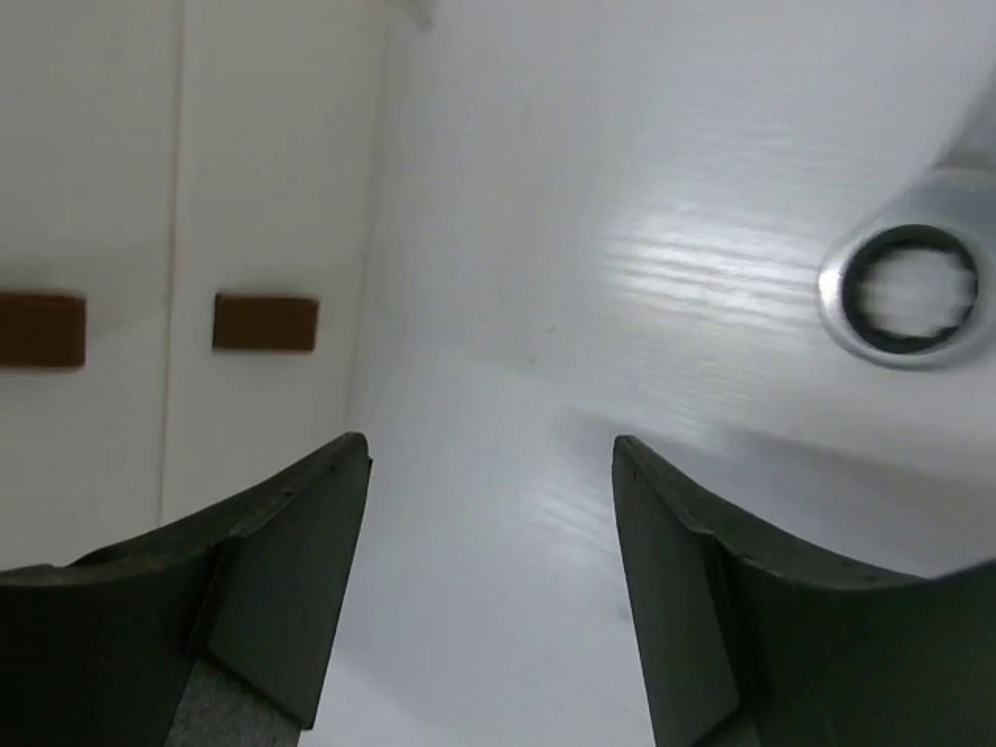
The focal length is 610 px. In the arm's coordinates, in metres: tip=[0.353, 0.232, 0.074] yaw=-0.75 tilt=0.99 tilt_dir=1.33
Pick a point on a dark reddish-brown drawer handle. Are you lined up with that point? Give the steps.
Dark reddish-brown drawer handle: pixel (42, 326)
Going straight down, the gripper lands at: (603, 422)
Gap right in the picture ≈ -0.107 m
Gap up in the picture ≈ 0.029 m
Picture right, in the arm's axes = (cos(yaw), sin(yaw)) = (cos(-0.75), sin(-0.75)) = (0.732, -0.682)
Picture up, in the arm's axes = (-sin(yaw), cos(yaw)) = (0.682, 0.732)
Move = gap right · picture right + gap up · picture up = -0.107 · (0.732, -0.682) + 0.029 · (0.682, 0.732) = (-0.059, 0.094) m
Target = tip + move = (0.353, 0.232) + (-0.059, 0.094) = (0.294, 0.326) m
Distance to move = √((-0.059)² + 0.094²) = 0.111 m
Lined up (within 0.02 m)? 0.111 ≥ 0.02, so no
